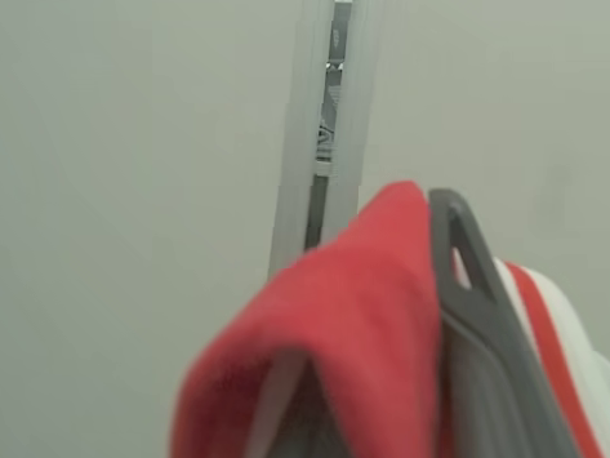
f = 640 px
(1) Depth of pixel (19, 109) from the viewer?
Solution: 0.678 metres or so.
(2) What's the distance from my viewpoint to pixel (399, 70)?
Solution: Estimated at 0.680 metres.
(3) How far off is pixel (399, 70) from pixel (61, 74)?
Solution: Around 0.353 metres, point to point.
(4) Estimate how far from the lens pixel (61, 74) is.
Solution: Roughly 0.676 metres.
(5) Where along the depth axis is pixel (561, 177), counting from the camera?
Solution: It's 0.693 metres away.
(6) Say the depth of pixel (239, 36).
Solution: Somewhere near 0.677 metres.
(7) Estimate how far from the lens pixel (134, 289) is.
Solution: I'd say 0.700 metres.
